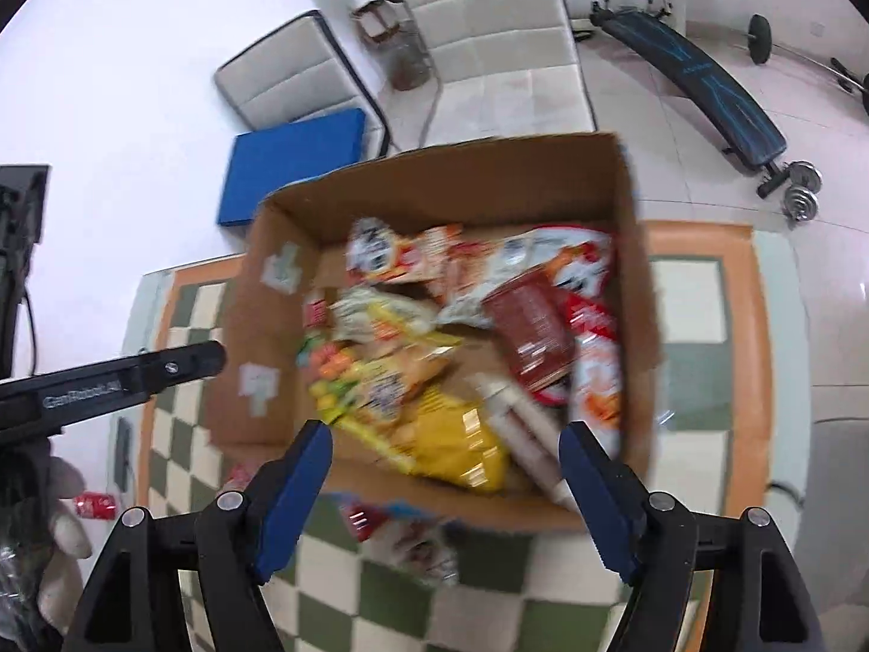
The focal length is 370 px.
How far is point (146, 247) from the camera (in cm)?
67.5
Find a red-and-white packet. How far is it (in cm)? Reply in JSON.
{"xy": [597, 377], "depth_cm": 22.9}
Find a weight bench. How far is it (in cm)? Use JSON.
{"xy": [704, 84], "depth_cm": 86.7}
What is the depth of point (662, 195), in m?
1.004
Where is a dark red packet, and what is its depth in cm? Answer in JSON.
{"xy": [531, 335], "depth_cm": 25.5}
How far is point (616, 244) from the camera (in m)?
0.271
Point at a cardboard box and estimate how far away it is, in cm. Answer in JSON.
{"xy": [447, 186], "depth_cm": 29.5}
